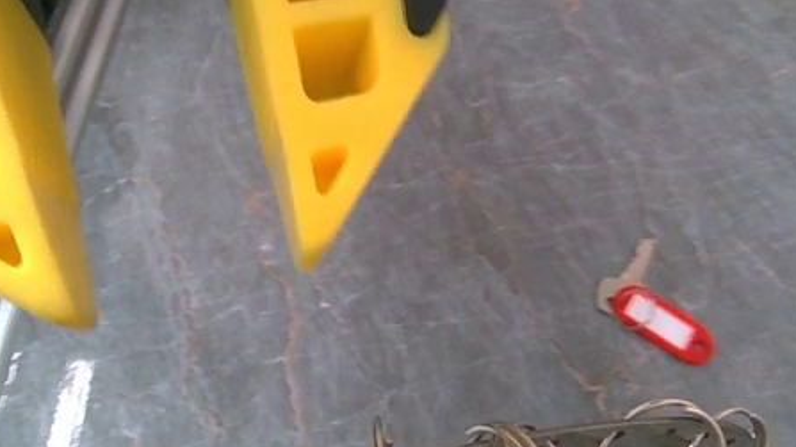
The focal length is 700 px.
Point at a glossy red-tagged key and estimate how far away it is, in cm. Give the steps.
Position in the image: (666, 325)
Endpoints: (617, 295), (713, 356)
Span in pixels = sqrt((713 - 617)^2 + (356 - 295)^2) = 114 px
True span ≈ 4.9 cm
Depth = focal length * true span / span in pixels = 700 * 4.9 / 114 = 30.1 cm
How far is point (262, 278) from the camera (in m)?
0.308
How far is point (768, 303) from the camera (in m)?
0.328
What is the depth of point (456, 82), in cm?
39.5
